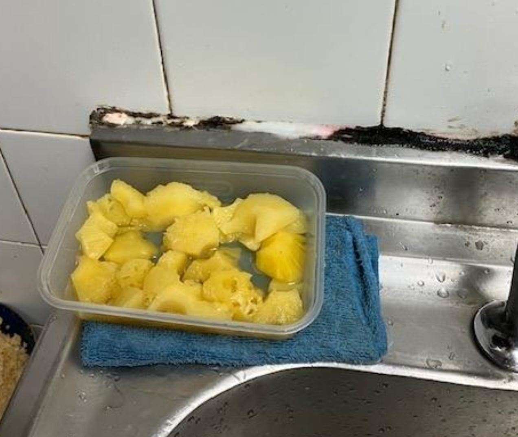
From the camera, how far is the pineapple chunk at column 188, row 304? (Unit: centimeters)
60.3
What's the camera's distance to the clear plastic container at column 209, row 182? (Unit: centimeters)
67.5
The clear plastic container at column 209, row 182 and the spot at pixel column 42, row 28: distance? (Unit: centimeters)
14.5
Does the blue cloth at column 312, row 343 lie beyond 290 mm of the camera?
yes
